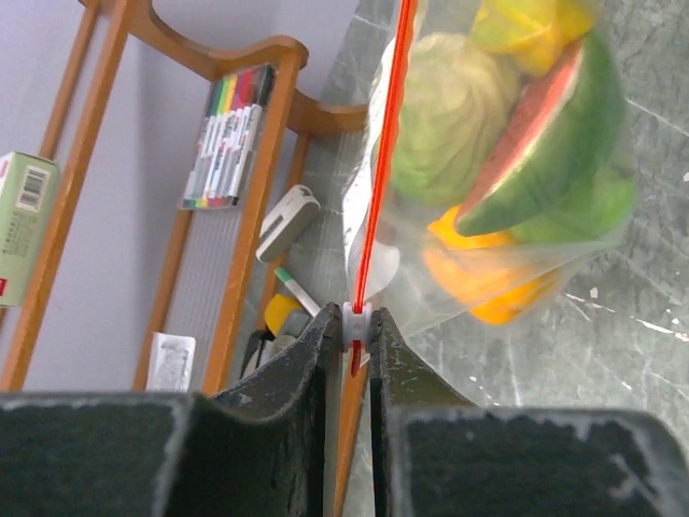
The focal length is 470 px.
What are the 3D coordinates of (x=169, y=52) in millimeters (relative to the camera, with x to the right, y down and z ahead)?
(-183, -217, 502)

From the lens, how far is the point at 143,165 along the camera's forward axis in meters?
0.55

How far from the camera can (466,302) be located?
0.23 metres

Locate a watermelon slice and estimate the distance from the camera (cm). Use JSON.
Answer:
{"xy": [543, 145], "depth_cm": 20.3}

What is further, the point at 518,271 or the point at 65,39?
the point at 65,39

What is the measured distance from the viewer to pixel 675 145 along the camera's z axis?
34.5 centimetres

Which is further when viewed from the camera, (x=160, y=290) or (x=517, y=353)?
(x=160, y=290)

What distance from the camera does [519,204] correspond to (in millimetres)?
210

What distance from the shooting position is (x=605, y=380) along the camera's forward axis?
340 millimetres

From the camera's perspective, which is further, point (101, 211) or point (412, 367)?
point (101, 211)

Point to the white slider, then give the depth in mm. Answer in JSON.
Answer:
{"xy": [357, 320], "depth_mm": 132}

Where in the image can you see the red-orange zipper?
[381,163]

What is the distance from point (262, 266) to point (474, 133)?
45.8 cm

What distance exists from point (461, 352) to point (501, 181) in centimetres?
25.6

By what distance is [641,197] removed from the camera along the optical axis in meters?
0.35

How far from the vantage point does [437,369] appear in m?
0.44

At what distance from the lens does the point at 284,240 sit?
1.941ft

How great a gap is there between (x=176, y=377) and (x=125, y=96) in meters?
0.30

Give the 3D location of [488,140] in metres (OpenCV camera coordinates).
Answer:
(0.069, -0.056, 0.218)

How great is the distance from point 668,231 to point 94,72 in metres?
0.49
